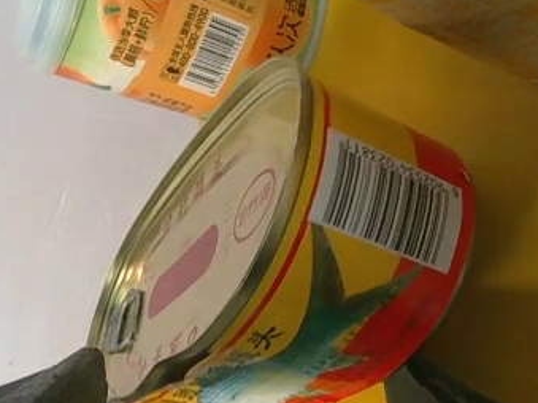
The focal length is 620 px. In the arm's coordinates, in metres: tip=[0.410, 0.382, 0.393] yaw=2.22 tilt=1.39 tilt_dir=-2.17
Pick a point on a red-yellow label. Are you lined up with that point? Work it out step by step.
Red-yellow label: pixel (359, 287)
Spot straight below the gripper: (361, 371)
Error right in the picture ~ 0.047 m
Error up in the picture ~ 0.004 m
Picture right, in the arm's axes = (cos(yaw), sin(yaw)) = (cos(2.22), sin(2.22)) = (-0.605, 0.797)
Picture up, in the arm's axes = (-sin(yaw), cos(yaw)) = (-0.797, -0.605)
Move = error right * picture right + error up * picture up = 0.047 * (-0.605, 0.797) + 0.004 * (-0.797, -0.605) = (-0.032, 0.035) m
Target = tip + move = (0.410, 0.382) + (-0.032, 0.035) = (0.378, 0.417) m
Distance to move = sqrt((-0.032)**2 + 0.035**2) = 0.047 m
Lined up (within 0.02 m)? 0.047 >= 0.02, so no
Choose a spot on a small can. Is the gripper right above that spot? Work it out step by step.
Small can: pixel (291, 260)
Spot straight below the gripper: (361, 371)
Error right in the picture ~ 0.045 m (measured parallel to the ground, though from here the point appears left of the landing spot)
Error up in the picture ~ 0.007 m
Picture right, in the arm's axes = (cos(yaw), sin(yaw)) = (cos(2.22), sin(2.22)) = (-0.605, 0.797)
Picture up, in the arm's axes = (-sin(yaw), cos(yaw)) = (-0.797, -0.605)
Move = error right * picture right + error up * picture up = 0.045 * (-0.605, 0.797) + 0.007 * (-0.797, -0.605) = (-0.033, 0.032) m
Target = tip + move = (0.410, 0.382) + (-0.033, 0.032) = (0.377, 0.414) m
Distance to move = sqrt((-0.033)**2 + 0.032**2) = 0.046 m
Lined up (within 0.02 m)? 0.046 >= 0.02, so no
